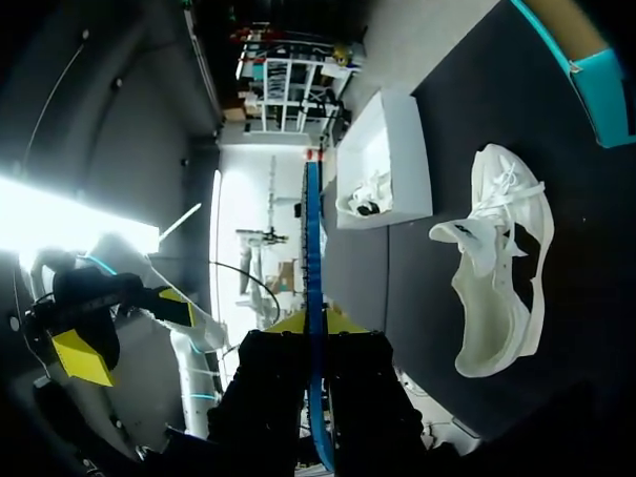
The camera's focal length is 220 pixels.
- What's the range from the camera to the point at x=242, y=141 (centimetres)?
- Approx. 467.8cm.
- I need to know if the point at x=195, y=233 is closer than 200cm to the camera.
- No.
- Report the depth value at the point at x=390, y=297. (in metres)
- Approx. 0.582m.
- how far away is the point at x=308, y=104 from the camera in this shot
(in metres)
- Approx. 3.605m.
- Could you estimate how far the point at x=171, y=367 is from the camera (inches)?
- Approx. 128.6in.
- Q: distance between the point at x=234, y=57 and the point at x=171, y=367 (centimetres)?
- Approx. 639.4cm.
